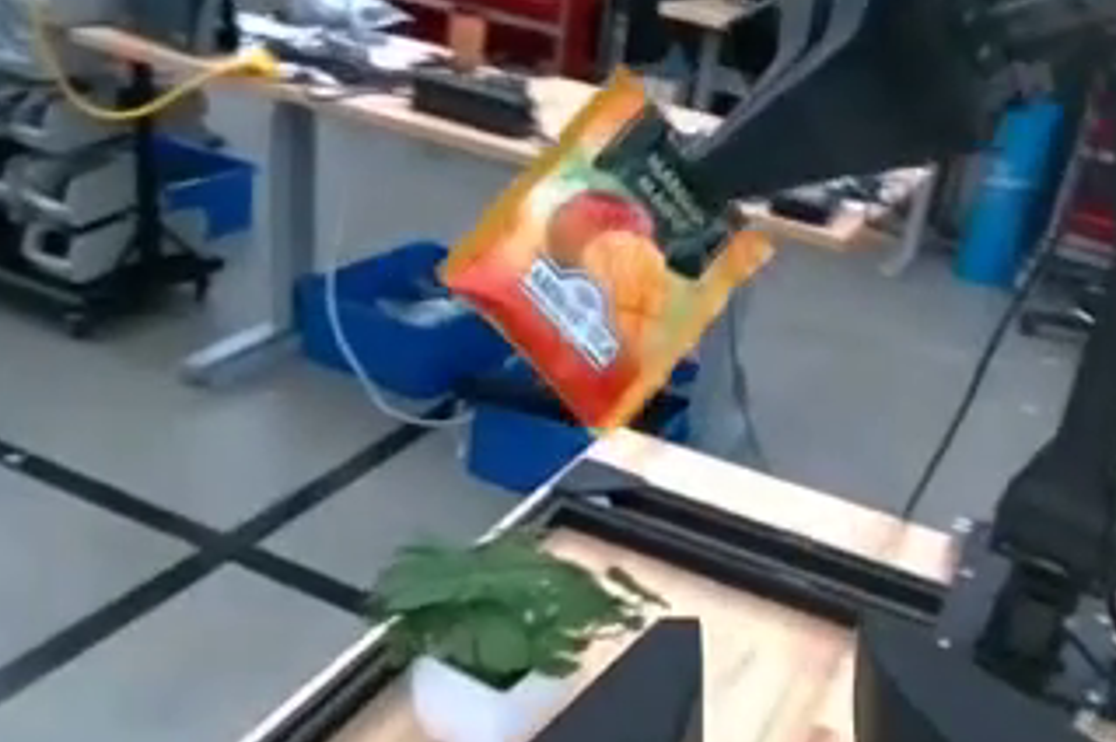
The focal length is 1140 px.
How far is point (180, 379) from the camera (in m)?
2.80
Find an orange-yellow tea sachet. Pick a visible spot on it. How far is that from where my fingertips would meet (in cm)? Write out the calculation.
Where the fingertips would meet: at (786, 677), depth ≈ 11.0 cm
Orange-yellow tea sachet: at (606, 257), depth ≈ 29.9 cm
Forward = object depth − fingertip depth = 29.9 − 11.0 = 18.9 cm
Right of the fingertips ≈ -3.0 cm
Down from the fingertips ≈ -7.7 cm
Straight-line distance = √(forward² + right² + down²) = √(18.9² + (-3.0)² + (-7.7)²) = 20.6 cm
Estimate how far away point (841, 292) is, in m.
4.10
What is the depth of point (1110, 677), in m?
0.79
